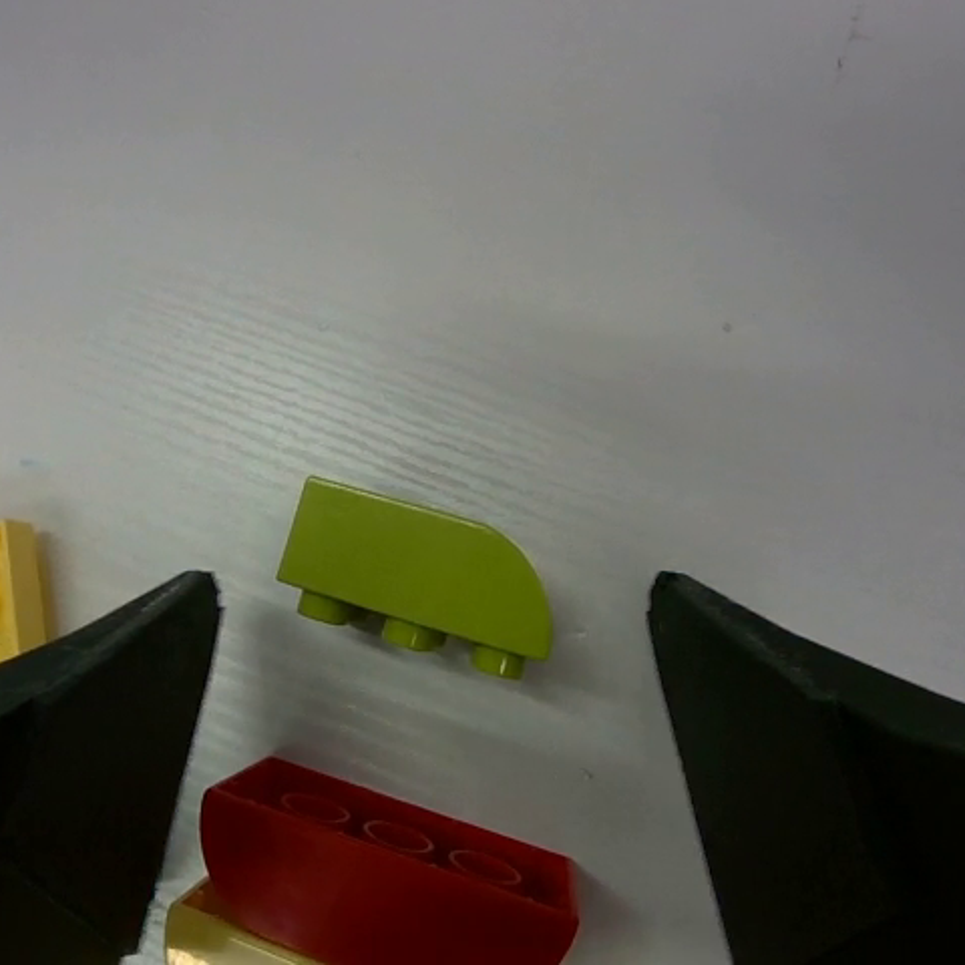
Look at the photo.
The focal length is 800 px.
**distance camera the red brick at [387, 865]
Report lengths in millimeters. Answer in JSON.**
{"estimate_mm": 125}

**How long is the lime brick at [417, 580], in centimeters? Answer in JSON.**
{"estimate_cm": 4.6}

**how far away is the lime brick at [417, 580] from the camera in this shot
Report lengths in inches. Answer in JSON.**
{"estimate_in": 5.1}

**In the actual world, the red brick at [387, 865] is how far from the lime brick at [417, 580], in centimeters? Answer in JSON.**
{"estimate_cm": 4.5}

